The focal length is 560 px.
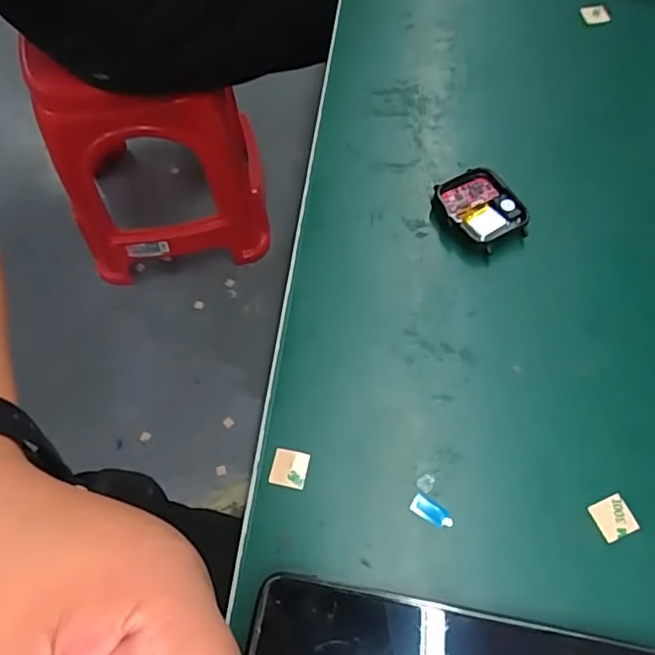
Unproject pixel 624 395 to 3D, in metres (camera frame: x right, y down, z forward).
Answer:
(0.137, 0.031, 0.256)

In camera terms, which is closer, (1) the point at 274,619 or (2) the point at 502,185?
(1) the point at 274,619

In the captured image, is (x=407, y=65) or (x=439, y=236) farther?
(x=407, y=65)

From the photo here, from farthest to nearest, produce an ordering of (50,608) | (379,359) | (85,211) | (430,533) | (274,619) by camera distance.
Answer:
(85,211)
(379,359)
(430,533)
(274,619)
(50,608)

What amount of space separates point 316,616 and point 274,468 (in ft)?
0.199

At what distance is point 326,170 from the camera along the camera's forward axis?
1.019 feet

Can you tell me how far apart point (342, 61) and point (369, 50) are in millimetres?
19

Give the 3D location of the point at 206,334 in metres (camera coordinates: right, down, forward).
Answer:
(-0.237, 0.014, 1.090)

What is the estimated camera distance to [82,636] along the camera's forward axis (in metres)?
0.142

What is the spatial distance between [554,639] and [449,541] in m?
0.049

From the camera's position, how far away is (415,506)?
9.22 inches

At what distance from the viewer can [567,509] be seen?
0.234 metres

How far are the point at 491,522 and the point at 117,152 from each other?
1.235m

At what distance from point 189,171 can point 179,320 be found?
1.086 feet

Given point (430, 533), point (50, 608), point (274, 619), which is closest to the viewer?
point (50, 608)

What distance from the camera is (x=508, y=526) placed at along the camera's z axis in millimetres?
232

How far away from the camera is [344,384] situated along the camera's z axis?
0.260 meters

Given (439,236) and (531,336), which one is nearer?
(531,336)

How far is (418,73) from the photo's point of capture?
0.350 m

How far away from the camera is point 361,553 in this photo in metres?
0.228

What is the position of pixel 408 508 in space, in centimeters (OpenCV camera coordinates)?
(3.4, 7.6, 23.4)

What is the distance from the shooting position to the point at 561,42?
373 millimetres

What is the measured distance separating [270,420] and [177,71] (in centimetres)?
63.5
